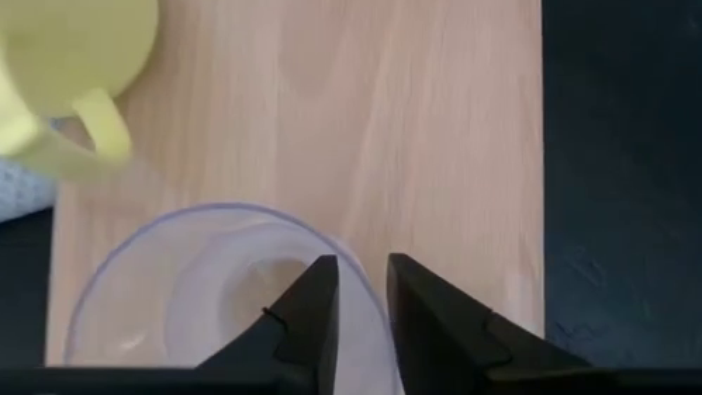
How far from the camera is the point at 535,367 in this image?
0.06m

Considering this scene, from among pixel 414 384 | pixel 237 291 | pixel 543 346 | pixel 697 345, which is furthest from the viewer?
pixel 697 345

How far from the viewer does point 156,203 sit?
180 millimetres

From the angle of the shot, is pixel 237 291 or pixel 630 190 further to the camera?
pixel 630 190

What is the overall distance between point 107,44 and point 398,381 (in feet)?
0.53

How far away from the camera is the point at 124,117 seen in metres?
0.18

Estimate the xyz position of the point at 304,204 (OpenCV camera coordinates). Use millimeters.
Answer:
(-19, 3, 181)

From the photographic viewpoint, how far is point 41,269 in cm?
21.9

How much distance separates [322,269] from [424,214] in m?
0.09

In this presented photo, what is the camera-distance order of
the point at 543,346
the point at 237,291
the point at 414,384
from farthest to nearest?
the point at 237,291 → the point at 414,384 → the point at 543,346

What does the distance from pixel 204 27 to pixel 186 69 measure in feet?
0.06

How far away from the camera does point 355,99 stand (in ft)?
0.60

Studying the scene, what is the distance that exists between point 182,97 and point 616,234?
0.676 feet

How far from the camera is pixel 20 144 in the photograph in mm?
99

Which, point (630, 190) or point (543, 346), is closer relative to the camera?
point (543, 346)

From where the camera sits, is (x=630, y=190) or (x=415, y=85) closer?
(x=415, y=85)

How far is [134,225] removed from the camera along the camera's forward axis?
0.588 feet

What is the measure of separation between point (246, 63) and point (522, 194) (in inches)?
4.81

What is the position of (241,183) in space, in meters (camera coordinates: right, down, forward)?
(-0.044, -0.006, 0.181)

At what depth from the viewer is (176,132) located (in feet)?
0.60

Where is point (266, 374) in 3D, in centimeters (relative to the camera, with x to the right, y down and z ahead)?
(-0.6, 1.3, 3.4)

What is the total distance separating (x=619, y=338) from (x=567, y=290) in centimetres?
3.1

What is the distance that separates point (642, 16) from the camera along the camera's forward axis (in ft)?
0.75
